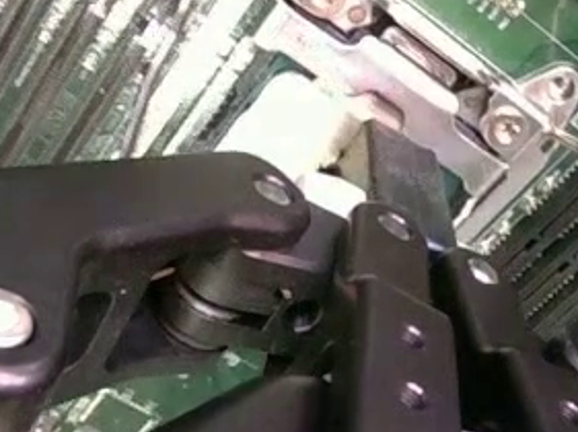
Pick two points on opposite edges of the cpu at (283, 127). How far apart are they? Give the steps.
Real size ≈ 2.0 cm
Edge pixels: (252, 104), (329, 162)
Apparent size = √((329 − 252)² + (162 − 104)²) = 96 px
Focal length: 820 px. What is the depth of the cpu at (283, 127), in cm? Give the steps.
Depth = focal length × real size / apparent size = 820 × 2.0 / 96 = 17.1 cm
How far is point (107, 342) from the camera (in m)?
0.10
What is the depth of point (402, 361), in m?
0.09
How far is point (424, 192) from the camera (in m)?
0.14
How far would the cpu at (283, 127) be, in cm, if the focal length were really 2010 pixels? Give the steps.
Depth = focal length × real size / apparent size = 2010 × 2.0 / 96 = 41.9 cm
